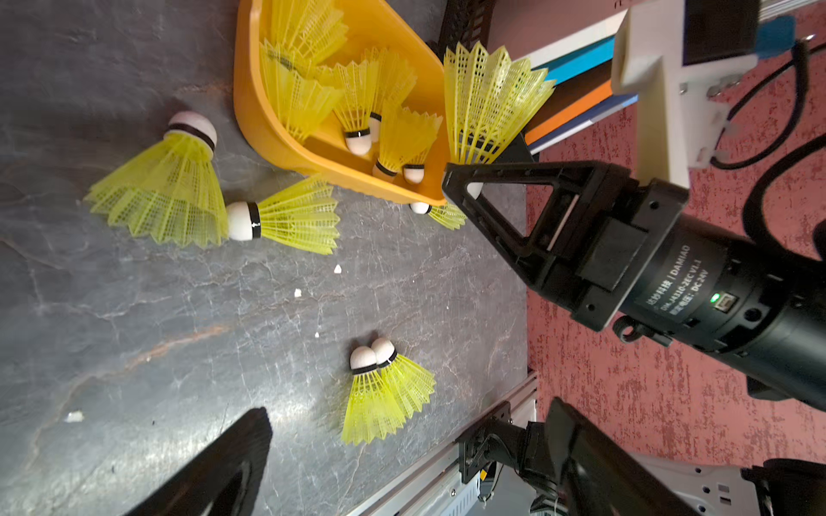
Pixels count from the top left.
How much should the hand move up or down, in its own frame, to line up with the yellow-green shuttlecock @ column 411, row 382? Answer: 0.171 metres down
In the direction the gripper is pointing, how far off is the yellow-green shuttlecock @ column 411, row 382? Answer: ~0.163 metres
